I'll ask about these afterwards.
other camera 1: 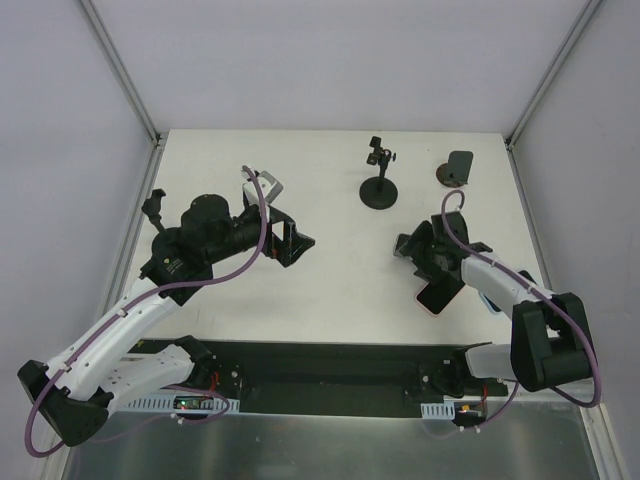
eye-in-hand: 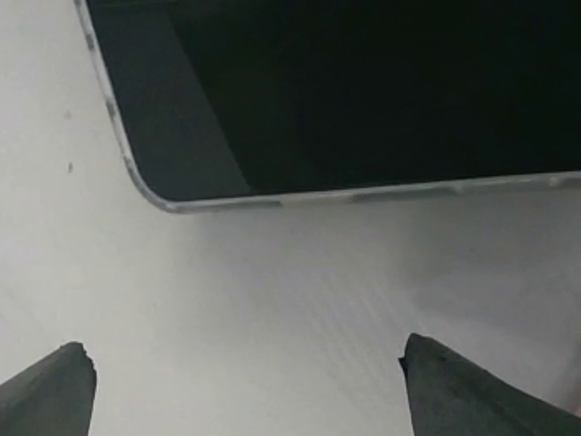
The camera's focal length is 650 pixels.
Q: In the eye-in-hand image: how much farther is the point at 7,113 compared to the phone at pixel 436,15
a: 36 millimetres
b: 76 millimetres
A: b: 76 millimetres
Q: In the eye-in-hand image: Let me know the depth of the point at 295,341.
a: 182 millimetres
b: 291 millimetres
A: a: 182 millimetres
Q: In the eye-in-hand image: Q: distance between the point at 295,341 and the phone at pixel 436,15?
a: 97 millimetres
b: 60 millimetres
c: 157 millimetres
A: a: 97 millimetres
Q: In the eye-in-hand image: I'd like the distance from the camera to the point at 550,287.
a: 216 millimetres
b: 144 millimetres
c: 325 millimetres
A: b: 144 millimetres
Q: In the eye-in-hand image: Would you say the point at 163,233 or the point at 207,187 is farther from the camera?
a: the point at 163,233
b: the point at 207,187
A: a: the point at 163,233
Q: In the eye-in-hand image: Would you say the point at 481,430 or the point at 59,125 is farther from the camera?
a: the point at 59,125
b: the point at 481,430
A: a: the point at 59,125
